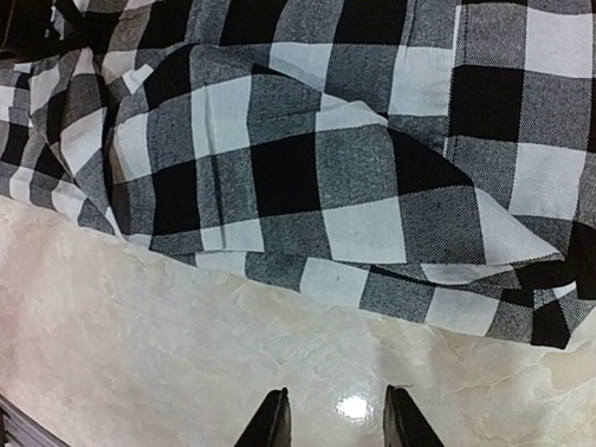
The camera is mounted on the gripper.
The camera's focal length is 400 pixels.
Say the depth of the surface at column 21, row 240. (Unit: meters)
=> 0.327
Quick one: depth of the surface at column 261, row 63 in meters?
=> 0.235
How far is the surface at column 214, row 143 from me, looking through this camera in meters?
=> 0.219
